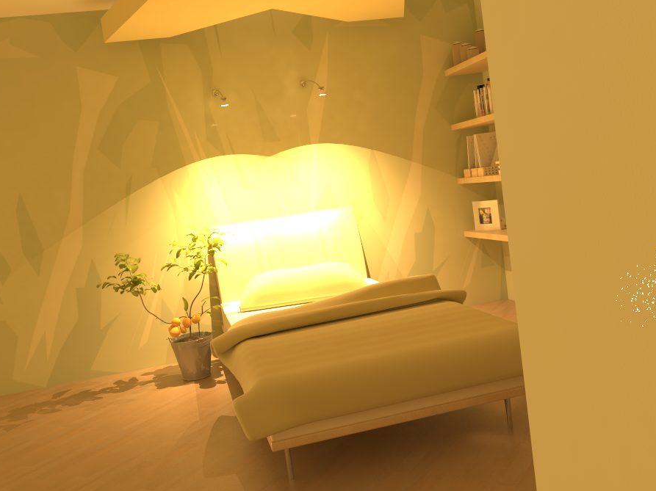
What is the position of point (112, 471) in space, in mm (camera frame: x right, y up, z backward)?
(-916, -960, -2760)

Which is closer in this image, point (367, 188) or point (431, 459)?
point (431, 459)

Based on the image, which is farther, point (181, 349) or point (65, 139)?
point (65, 139)

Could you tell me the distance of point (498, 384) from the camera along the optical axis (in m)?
2.50

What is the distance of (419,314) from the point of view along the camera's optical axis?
3.01 metres

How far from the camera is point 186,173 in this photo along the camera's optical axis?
4.42m

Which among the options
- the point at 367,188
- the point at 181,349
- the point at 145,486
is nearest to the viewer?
the point at 145,486

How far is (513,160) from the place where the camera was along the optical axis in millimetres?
782

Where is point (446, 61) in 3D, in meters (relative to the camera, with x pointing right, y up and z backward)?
(0.87, 1.36, -4.81)

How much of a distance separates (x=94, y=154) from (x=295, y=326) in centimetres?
210

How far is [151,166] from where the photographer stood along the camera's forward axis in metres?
4.37

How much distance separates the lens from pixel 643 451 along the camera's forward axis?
634 mm

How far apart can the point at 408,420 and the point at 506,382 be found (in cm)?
41

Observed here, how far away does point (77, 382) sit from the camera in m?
4.30

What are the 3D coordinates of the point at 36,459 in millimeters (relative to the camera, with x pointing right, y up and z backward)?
(-1358, -995, -3024)

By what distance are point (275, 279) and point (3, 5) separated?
7.62ft

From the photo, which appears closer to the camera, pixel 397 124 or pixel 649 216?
pixel 649 216

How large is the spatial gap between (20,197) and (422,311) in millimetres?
2749

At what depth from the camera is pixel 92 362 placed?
14.3 ft

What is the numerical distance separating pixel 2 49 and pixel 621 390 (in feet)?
14.5

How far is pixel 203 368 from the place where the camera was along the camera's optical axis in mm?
3984

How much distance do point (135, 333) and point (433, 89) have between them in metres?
2.74

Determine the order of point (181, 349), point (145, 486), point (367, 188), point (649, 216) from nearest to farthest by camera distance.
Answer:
point (649, 216)
point (145, 486)
point (181, 349)
point (367, 188)
